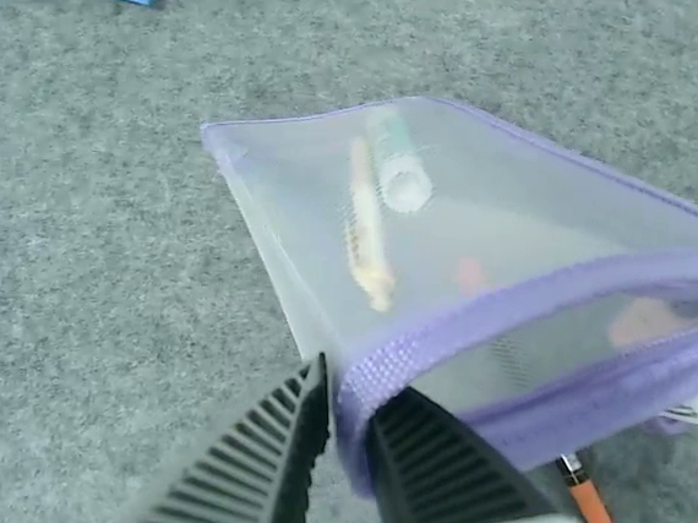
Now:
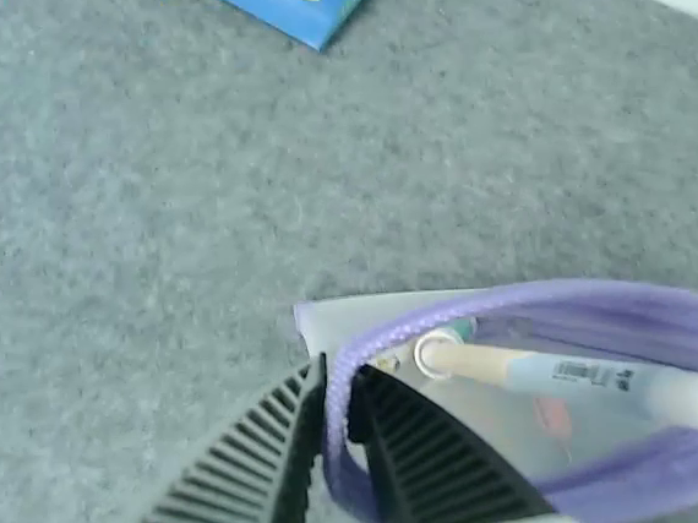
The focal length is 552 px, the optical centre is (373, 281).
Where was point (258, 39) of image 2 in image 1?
[82, 11]
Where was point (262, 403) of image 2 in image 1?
on the gripper
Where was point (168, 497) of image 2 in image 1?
on the gripper
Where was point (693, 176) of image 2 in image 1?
[594, 46]
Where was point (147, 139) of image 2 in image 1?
out of view
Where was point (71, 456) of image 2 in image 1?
out of view
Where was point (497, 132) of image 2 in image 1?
[370, 49]
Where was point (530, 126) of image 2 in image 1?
[405, 34]
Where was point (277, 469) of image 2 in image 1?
on the gripper
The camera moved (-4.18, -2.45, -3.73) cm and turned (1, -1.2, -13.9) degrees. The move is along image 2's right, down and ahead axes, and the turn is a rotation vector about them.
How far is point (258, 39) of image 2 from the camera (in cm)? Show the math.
In image 1: (82, 11)
Lens distortion: small
With the camera's turn undone = (82, 11) rotated by (-1, 1.2, 13.9) degrees = (170, -34)
Disparity in x = 170 - 258 = -88 px
Pixels from centre = 170 - 373 = -203 px
Depth = (focal length · move right - pixels from centre · move ahead) / disparity = (552 · (-4.18) - (-203) · (-3.73)) / (-88) = (-2307.36 - 757.19) / (-88) = -3064.55 / (-88) = 34.8 cm
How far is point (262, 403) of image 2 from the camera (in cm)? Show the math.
In image 1: it moves with the camera, so can't triangulate
Depth by eye ≈ 11.1 cm
